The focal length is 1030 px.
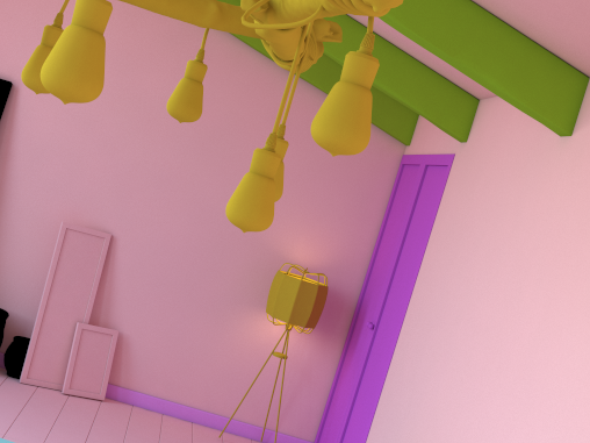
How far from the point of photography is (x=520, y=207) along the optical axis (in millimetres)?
5145

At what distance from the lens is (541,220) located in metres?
4.80

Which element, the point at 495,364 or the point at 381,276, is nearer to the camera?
the point at 495,364

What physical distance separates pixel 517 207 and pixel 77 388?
4.23 metres

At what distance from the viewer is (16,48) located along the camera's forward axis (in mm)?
8062

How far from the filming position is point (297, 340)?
27.6 feet

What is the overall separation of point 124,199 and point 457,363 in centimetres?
368

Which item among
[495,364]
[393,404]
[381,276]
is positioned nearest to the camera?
[495,364]

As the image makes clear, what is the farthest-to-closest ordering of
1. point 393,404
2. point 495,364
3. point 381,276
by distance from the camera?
point 381,276 > point 393,404 > point 495,364

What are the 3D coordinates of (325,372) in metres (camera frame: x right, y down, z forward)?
(0.25, 1.23, 8.46)

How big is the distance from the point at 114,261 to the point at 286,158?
161cm

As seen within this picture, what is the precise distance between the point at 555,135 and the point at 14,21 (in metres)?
4.79

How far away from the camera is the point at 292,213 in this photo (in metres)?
8.35

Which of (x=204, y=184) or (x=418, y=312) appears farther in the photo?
(x=204, y=184)

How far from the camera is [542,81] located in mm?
4713

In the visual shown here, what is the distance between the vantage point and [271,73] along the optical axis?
27.1ft

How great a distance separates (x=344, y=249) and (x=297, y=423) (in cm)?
148

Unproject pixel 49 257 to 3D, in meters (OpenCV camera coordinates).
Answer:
(-1.97, 0.29, 8.18)

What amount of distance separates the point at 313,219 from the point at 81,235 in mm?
1856

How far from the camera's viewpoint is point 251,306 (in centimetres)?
837

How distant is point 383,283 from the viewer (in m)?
7.68

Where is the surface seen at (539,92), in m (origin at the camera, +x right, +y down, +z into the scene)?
(1.11, -0.59, 4.71)

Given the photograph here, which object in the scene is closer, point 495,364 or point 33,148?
point 495,364
